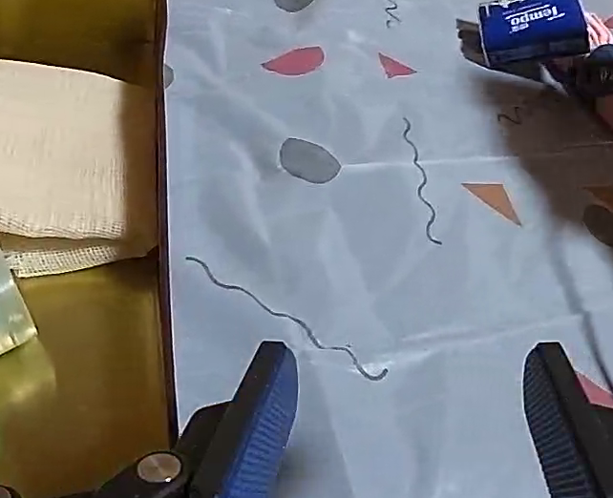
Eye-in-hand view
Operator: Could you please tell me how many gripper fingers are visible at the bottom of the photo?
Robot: Two
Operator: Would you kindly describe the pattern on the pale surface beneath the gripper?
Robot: Wavy lines and scattered coloured shapes
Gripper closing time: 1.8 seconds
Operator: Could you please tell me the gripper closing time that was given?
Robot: 1.8 seconds
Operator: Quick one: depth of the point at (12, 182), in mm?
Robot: 189
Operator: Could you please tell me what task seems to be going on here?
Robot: Possibly sorting or packing items
